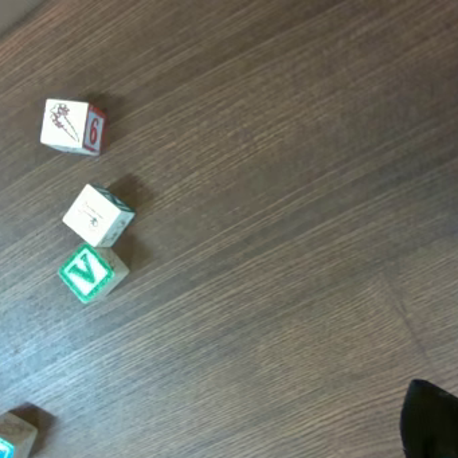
Reading the photo right to left like a line of Arabic text, do you come to the white cube at <98, 215> after or before the photo's centre?
After.
Sorting detections by x descending, would the white cube at <98, 215> come after or before an object sitting exactly at the image centre?
After.
